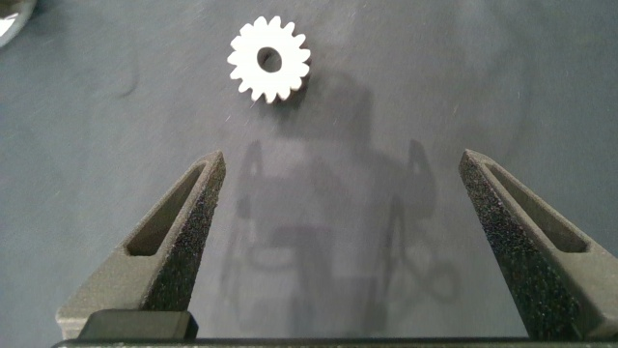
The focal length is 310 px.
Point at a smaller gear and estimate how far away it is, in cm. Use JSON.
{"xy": [266, 42], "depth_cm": 16.0}
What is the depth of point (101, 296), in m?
0.07
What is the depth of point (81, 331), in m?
0.06
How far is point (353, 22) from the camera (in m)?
0.18
